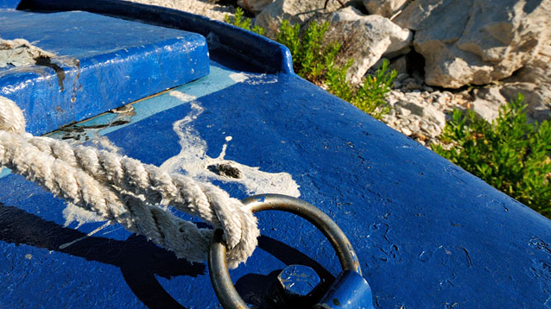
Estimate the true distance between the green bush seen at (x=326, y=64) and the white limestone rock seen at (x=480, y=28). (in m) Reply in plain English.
Looks like 0.79m.
